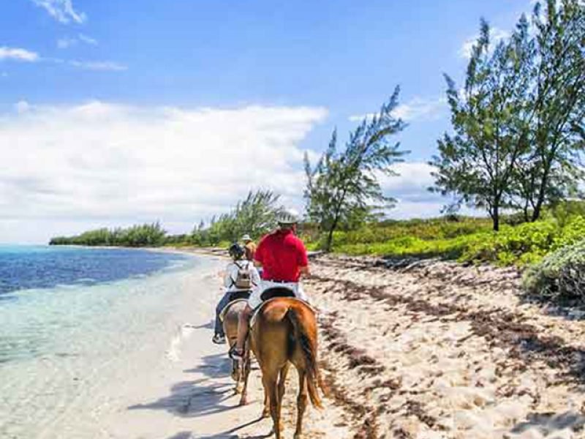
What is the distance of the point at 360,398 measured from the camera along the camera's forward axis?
8531 millimetres

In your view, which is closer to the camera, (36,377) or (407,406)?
(407,406)

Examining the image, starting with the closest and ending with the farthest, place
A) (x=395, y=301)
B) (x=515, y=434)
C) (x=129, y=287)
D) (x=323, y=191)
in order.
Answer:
(x=515, y=434)
(x=395, y=301)
(x=129, y=287)
(x=323, y=191)

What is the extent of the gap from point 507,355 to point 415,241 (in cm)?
2470

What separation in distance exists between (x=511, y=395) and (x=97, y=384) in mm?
8243

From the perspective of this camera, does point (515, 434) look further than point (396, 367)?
No

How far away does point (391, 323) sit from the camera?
12.7 metres

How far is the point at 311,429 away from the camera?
760 cm

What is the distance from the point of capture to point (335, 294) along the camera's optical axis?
19.6 metres

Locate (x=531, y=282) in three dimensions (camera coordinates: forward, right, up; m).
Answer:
(12.30, 5.55, -1.45)

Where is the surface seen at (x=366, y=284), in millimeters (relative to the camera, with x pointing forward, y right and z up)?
(20562, 2884, -2515)

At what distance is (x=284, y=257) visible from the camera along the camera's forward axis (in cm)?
859

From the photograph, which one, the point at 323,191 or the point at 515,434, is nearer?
the point at 515,434

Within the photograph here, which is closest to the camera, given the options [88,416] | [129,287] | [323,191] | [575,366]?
[575,366]

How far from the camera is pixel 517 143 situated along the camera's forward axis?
26609mm

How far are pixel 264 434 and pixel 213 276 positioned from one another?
99.5 ft

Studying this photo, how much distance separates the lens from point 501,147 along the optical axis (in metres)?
27.1

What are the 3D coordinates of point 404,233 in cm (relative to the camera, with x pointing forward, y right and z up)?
(4522, 953, -122)

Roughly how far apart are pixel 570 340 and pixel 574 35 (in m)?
21.7

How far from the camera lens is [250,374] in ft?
37.0

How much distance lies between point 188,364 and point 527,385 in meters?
8.05

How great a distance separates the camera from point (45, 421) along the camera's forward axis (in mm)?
8891

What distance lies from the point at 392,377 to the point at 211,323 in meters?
10.8
